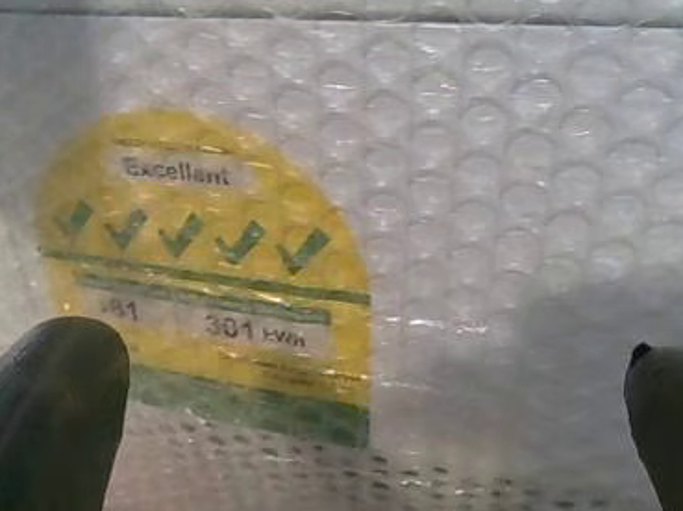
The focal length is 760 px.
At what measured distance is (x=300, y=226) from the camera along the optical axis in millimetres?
151

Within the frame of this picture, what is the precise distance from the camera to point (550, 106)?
127 millimetres

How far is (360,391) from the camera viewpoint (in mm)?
170

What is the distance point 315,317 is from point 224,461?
0.060m

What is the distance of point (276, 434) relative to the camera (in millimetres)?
187

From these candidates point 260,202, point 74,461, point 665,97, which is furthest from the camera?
point 260,202

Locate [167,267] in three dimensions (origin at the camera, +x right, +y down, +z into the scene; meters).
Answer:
(-0.039, 0.003, 0.168)

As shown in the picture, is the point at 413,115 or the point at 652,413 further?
the point at 413,115

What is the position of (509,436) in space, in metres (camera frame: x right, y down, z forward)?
(0.037, 0.039, 0.164)

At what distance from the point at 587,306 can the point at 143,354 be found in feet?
0.343

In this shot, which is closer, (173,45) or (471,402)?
(173,45)

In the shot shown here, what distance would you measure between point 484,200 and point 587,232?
0.019m

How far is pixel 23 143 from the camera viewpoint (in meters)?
0.158

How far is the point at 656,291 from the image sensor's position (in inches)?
5.43

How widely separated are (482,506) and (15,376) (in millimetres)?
134

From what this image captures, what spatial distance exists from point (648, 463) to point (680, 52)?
0.064 meters

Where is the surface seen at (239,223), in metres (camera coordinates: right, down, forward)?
(-0.021, -0.006, 0.155)

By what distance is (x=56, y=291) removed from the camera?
0.597 feet

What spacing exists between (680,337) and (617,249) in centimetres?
2.2

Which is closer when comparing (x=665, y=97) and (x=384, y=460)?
(x=665, y=97)

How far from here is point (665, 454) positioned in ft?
0.303

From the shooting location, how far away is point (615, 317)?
14.2cm

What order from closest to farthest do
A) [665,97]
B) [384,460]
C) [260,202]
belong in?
[665,97], [260,202], [384,460]
